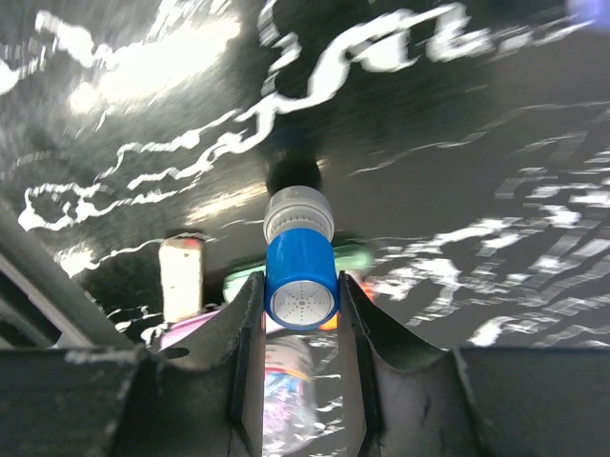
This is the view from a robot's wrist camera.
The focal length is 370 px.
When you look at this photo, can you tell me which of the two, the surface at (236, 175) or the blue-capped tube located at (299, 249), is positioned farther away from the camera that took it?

the surface at (236, 175)

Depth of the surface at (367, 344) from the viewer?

Approximately 79 mm.

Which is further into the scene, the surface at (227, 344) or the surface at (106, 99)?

The surface at (106, 99), it's more distant.

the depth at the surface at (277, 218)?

Its depth is about 160 mm.

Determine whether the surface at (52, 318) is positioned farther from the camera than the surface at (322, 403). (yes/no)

No.

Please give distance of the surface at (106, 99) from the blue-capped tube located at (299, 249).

About 114 mm apart.

